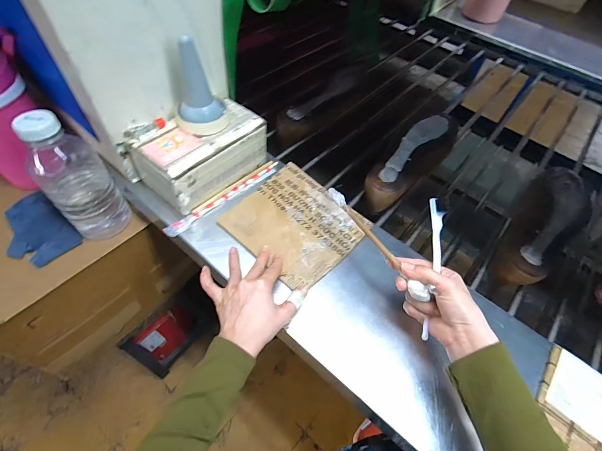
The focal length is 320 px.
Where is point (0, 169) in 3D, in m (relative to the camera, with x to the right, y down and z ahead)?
(-0.578, -0.108, 0.609)

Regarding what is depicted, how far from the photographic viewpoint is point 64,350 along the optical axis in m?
0.630

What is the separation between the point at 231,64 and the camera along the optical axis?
1.852 feet

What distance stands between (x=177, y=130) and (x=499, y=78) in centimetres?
112.2

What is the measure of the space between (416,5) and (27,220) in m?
1.265

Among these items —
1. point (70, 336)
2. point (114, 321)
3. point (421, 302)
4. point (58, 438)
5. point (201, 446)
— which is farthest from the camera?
point (58, 438)

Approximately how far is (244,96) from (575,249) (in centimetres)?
132.6

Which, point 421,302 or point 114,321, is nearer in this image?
point 421,302

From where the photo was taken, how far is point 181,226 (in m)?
0.499

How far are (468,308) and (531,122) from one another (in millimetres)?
1042

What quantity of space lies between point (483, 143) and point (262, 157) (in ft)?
3.317

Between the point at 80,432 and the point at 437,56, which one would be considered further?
the point at 437,56

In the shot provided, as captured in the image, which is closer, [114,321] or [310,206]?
[310,206]

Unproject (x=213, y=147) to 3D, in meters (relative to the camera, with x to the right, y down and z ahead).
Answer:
(-0.137, -0.123, 0.496)

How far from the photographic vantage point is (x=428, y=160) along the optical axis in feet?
2.265

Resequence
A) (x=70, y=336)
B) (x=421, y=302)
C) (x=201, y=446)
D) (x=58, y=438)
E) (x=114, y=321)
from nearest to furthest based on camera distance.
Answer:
1. (x=201, y=446)
2. (x=421, y=302)
3. (x=70, y=336)
4. (x=114, y=321)
5. (x=58, y=438)

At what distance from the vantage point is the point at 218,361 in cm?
35.8

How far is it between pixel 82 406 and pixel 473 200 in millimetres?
1616

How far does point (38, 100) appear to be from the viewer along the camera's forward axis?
0.570 m

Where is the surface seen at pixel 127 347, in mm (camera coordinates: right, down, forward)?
(-466, 328, 849)

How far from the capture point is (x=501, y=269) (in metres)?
0.525

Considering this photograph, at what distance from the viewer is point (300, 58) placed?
3.073ft

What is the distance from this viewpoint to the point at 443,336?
1.180 ft
